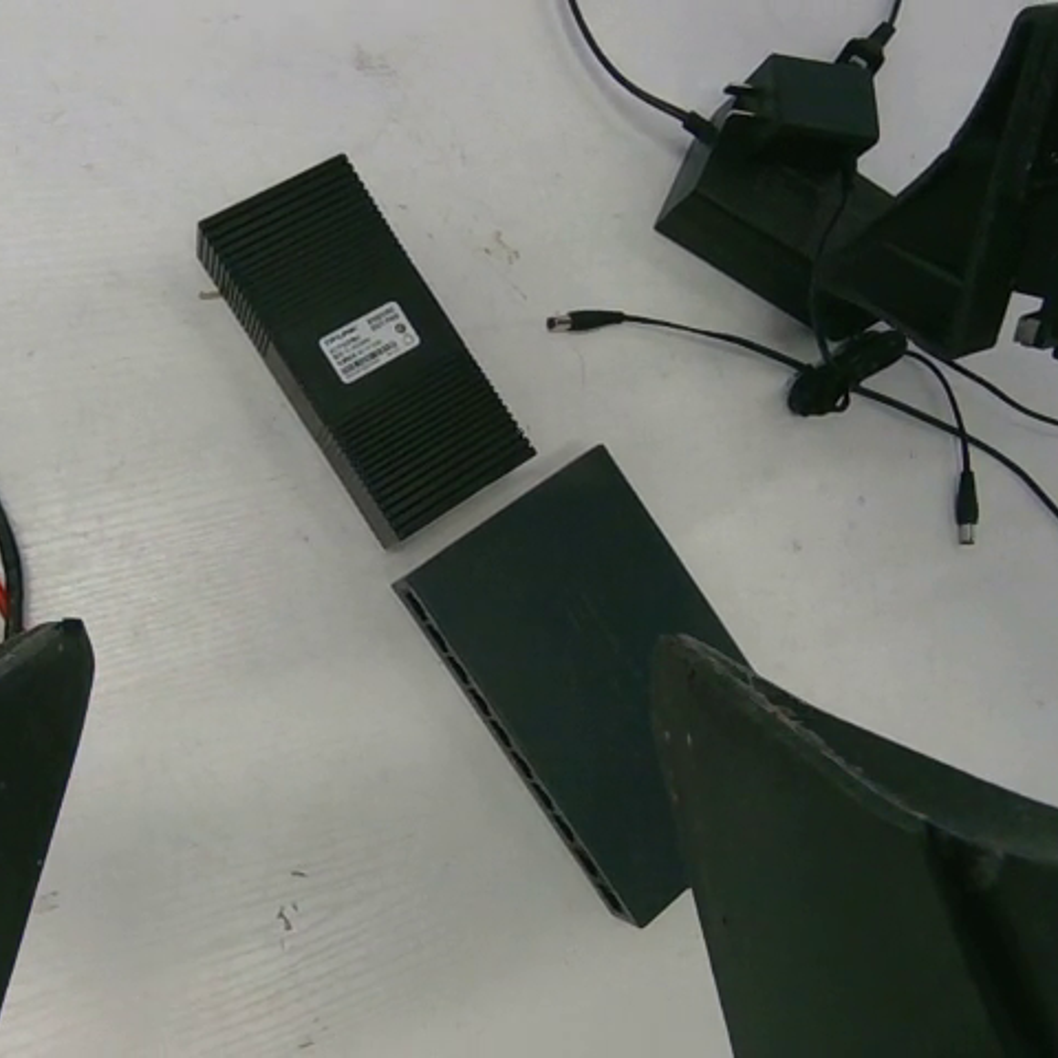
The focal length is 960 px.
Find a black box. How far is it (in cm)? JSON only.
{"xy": [329, 296], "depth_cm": 36.2}
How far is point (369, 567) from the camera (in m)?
0.375
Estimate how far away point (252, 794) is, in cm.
35.1
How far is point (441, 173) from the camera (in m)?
0.411
